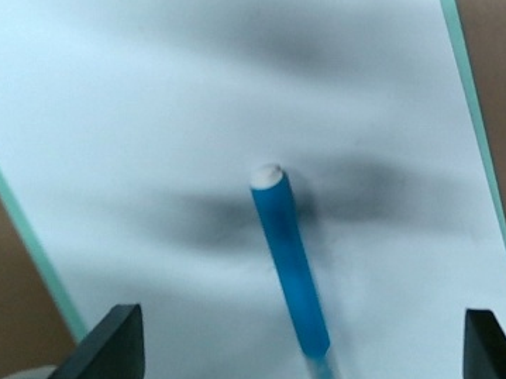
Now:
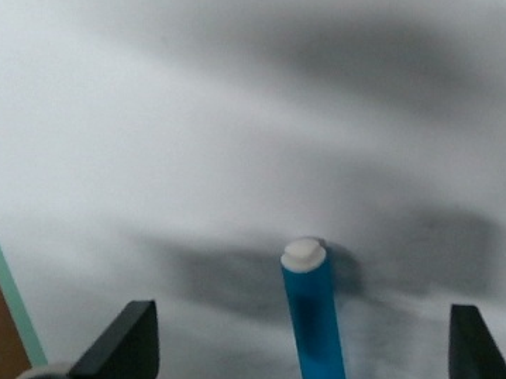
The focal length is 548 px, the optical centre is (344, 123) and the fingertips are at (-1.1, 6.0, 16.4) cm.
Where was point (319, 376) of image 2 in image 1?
[291, 273]
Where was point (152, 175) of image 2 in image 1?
[144, 135]
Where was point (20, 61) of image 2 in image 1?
[26, 57]
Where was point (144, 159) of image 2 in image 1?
[136, 123]
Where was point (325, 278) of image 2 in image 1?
[286, 196]
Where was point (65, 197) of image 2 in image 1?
[76, 163]
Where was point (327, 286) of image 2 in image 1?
[289, 202]
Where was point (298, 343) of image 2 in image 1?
[271, 249]
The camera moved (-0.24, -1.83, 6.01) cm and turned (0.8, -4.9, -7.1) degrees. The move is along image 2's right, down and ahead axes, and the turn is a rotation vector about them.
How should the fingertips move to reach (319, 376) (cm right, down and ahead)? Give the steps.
Match in image 1: (291, 273)
Lens distortion: small
With the camera's turn undone = (291, 273) rotated by (-0.8, 4.9, 7.1) degrees = (319, 276)
Shift in y = 276 − 376 = -100 px
Pixels from centre = 276 − 123 = 153 px
Depth = (focal length × move down − pixels from centre × move ahead) / shift = (548 × (-1.83) − 153 × 6.01) / (-100) = (-1002.84 − 919.53) / (-100) = -1922.37 / (-100) = 19.2 cm
Right of the camera = (x − centre x) × depth / focal length = (319 − 344) × 19.2 / 548 = -0.9 cm
Down from the camera = (y − centre y) × depth / focal length = (376 − 123) × 19.2 / 548 = 8.9 cm
Offset = (right, down, depth) − fingertips = (-0.9, 8.9, 19.2) − (-1.1, 6.0, 16.4) = (0.2, 2.9, 2.8) cm
Would closing now pinch that exact spot? no
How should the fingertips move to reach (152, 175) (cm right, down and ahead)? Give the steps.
Match in image 1: (144, 135)
Lens distortion: small
With the camera's turn undone = (144, 135) rotated by (-0.8, 4.9, 7.1) degrees = (195, 121)
Shift in y = 121 − 175 = -54 px
Pixels from centre = 121 − 123 = -2 px
Depth = (focal length × move down − pixels from centre × move ahead) / shift = (548 × (-1.83) − (-2) × 6.01) / (-54) = (-1002.84 − (-12.02)) / (-54) = -990.82 / (-54) = 18.3 cm
Right of the camera = (x − centre x) × depth / focal length = (152 − 344) × 18.3 / 548 = -6.4 cm
Down from the camera = (y − centre y) × depth / focal length = (175 − 123) × 18.3 / 548 = 1.7 cm
Offset = (right, down, depth) − fingertips = (-6.4, 1.7, 18.3) − (-1.1, 6.0, 16.4) = (-5.3, -4.3, 1.9) cm
Would closing now pinch that exact spot? no
